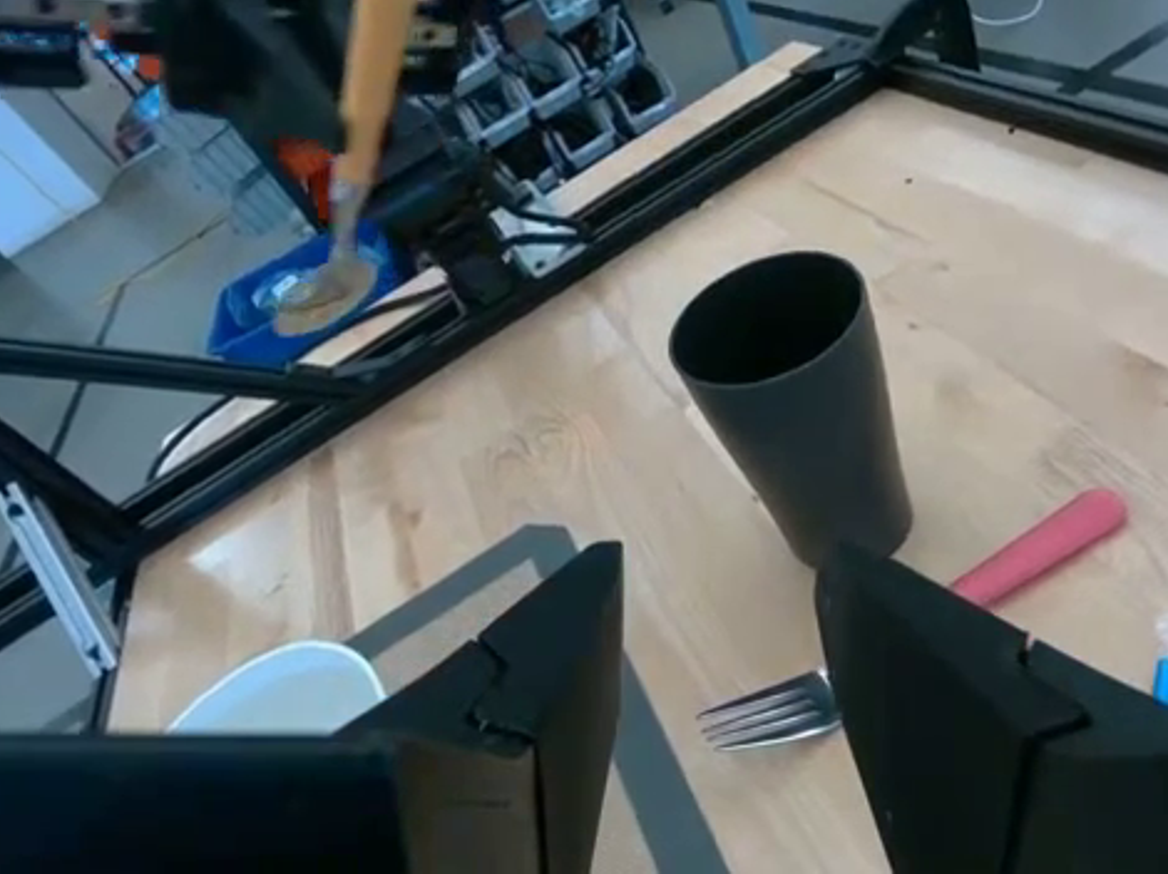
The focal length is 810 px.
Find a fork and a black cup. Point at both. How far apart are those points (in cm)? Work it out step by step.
Fork: at (789, 711), depth ≈ 32.5 cm
Black cup: at (816, 480), depth ≈ 31.6 cm
Offset across the image ≈ 9.4 cm
Depth offset = 32.5 - 31.6 = 0.9 cm
Distance = √(offset across the image² + depth offset²) = √(9.4² + 0.9²) = 9.4 cm
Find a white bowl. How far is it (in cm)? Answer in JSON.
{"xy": [306, 686], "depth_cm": 37.5}
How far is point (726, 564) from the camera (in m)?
0.40
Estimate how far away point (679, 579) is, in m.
0.40
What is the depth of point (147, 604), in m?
0.60
